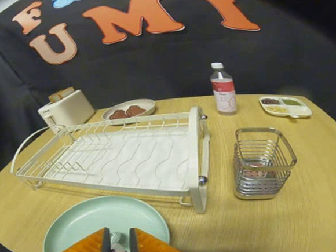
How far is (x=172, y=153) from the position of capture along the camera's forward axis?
0.390 m

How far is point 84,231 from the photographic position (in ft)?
0.673

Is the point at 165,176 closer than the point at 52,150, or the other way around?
the point at 165,176

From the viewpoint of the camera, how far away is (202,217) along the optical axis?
0.236 metres

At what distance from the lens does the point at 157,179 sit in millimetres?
328

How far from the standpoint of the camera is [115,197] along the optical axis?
25.3 cm

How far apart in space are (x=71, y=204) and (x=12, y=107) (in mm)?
915

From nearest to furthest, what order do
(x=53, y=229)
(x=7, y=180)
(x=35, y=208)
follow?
(x=53, y=229) → (x=35, y=208) → (x=7, y=180)

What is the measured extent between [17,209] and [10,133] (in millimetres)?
760

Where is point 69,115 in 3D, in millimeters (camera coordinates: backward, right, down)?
(-591, -404, -61)

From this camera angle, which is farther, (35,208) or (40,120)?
(40,120)

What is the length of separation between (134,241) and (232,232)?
0.611 feet

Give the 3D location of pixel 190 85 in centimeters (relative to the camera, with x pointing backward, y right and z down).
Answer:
(-71.1, 10.7, -17.9)

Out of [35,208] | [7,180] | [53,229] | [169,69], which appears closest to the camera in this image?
[53,229]

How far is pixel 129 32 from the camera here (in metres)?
0.631

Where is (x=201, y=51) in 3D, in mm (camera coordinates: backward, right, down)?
(-653, 172, -322)

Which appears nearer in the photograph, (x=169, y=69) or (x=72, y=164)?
(x=72, y=164)

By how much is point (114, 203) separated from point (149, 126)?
29.0 cm

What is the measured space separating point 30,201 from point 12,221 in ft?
0.261

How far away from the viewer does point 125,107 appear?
0.687m

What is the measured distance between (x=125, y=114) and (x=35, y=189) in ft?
1.359

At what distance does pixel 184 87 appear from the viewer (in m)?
0.720

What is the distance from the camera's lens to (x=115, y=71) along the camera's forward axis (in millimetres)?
728
